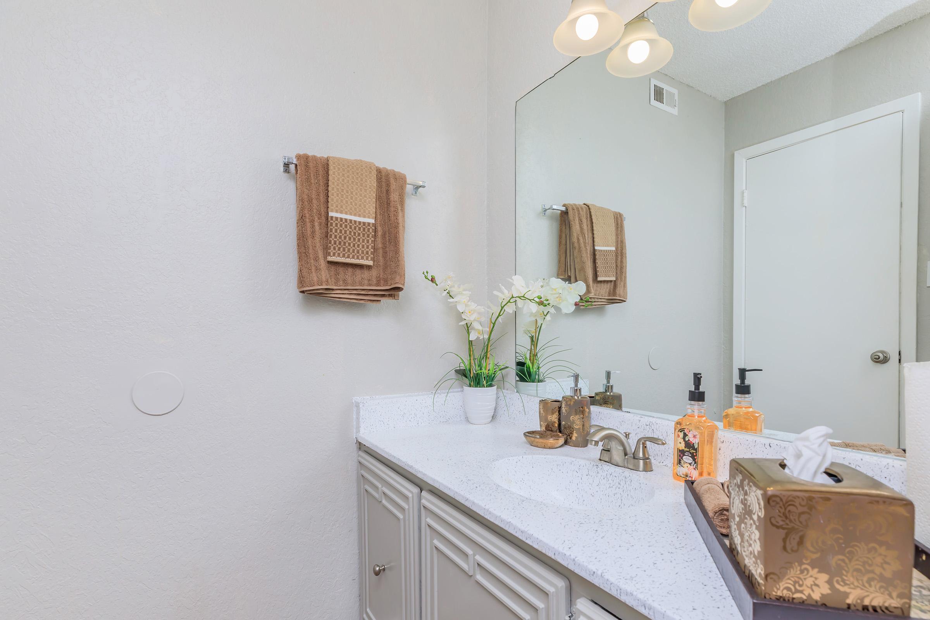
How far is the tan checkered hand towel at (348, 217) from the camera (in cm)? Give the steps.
Opposite edges: (352, 159), (350, 263)
Physical size ≈ 30.4 cm
Apparent size = √((352 − 350)² + (263 − 159)²) = 104 px
Focal length ≈ 480 px
Distance from the camera = focal length × physical size / apparent size = 480 × 30.4 / 104 = 140.3 cm
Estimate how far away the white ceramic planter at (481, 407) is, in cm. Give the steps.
Opposite edges: (479, 387), (479, 424)
Physical size ≈ 12.3 cm
Apparent size = 424 − 387 = 37 px
Distance from the camera = focal length × physical size / apparent size = 480 × 12.3 / 37 = 159.6 cm
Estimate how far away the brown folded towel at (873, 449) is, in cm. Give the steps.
Opposite edges: (830, 441), (905, 453)
Physical size ≈ 13.2 cm
Apparent size = √((905 − 830)² + (453 − 441)²) = 76 px
Distance from the camera = focal length × physical size / apparent size = 480 × 13.2 / 76 = 83.4 cm
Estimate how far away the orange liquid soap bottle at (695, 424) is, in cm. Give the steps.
Opposite edges: (698, 372), (694, 480)
Physical size ≈ 21.8 cm
Apparent size = √((698 − 694)² + (480 − 372)²) = 108 px
Distance from the camera = focal length × physical size / apparent size = 480 × 21.8 / 108 = 96.9 cm
